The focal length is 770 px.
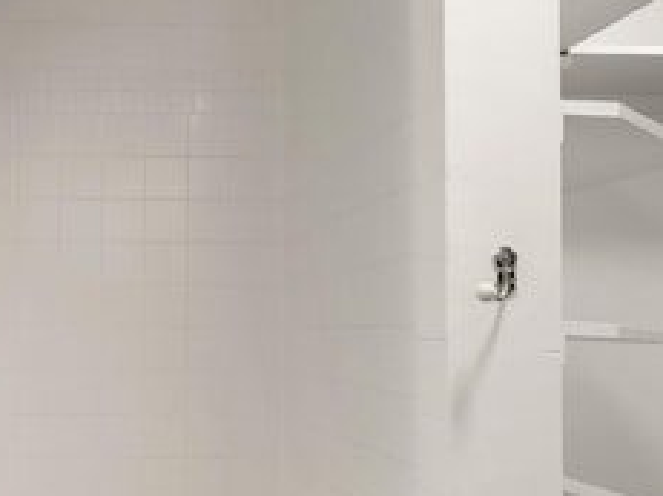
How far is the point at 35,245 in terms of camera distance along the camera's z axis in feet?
6.25

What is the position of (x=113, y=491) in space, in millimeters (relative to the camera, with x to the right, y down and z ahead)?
(-562, 637, 1897)

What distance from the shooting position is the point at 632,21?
243cm

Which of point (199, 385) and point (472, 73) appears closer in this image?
point (472, 73)

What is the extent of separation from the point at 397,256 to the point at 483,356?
0.26m

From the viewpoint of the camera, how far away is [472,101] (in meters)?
1.09

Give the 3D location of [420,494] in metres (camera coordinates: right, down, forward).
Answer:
(0.11, 0.35, 1.13)

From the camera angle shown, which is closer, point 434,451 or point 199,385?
point 434,451

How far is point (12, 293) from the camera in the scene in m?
1.87

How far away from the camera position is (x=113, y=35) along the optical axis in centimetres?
202

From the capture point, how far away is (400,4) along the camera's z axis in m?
1.27

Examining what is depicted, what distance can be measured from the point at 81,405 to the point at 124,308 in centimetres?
28

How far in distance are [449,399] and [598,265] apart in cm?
145

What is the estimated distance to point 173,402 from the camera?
1979 mm

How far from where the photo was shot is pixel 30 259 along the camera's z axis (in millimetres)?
1897

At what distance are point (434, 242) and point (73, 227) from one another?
3.78 ft

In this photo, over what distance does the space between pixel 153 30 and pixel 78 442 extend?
3.65 ft

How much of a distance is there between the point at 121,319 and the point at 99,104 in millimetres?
574

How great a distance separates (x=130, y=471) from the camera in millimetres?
1917

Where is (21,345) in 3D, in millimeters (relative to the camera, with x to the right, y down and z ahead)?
(-802, 253, 1869)
